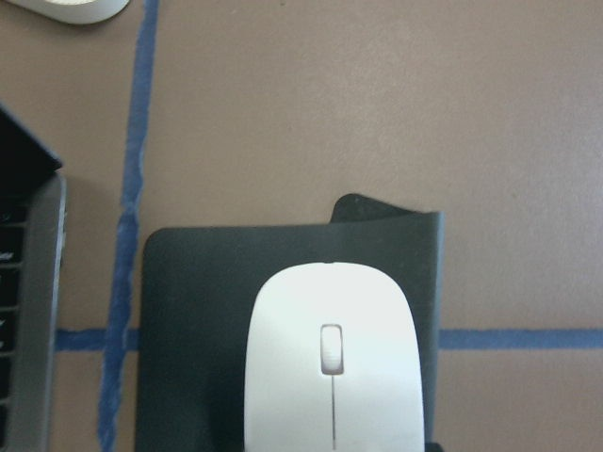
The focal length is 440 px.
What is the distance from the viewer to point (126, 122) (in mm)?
225

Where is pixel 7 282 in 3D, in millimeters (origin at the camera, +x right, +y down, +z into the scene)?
(-129, 24, 191)

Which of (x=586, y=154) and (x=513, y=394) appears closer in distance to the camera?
(x=513, y=394)

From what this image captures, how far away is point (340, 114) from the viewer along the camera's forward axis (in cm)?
24.0

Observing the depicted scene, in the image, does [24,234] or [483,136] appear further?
[483,136]

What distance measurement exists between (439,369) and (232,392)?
99 mm

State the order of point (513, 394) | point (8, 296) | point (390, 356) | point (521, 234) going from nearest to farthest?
point (390, 356) < point (8, 296) < point (513, 394) < point (521, 234)

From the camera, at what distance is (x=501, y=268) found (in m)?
0.229

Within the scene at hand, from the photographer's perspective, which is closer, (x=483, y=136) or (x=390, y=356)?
(x=390, y=356)

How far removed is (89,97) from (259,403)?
0.178 metres

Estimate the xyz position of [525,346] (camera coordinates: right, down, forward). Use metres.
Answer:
(0.112, 0.059, 0.220)

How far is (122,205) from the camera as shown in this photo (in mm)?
214

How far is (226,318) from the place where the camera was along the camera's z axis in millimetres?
205

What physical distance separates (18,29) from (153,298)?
0.533ft

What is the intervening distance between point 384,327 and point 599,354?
147 millimetres

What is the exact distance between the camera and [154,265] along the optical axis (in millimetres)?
207

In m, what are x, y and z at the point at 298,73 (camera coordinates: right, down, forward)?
(-0.002, -0.086, 0.244)

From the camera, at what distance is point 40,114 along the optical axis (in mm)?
220

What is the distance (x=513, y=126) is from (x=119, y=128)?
0.711 feet

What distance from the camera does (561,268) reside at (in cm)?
23.3

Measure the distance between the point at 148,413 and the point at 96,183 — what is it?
4.38 inches

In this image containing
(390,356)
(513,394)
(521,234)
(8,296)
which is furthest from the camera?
(521,234)

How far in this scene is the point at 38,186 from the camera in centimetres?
20.2
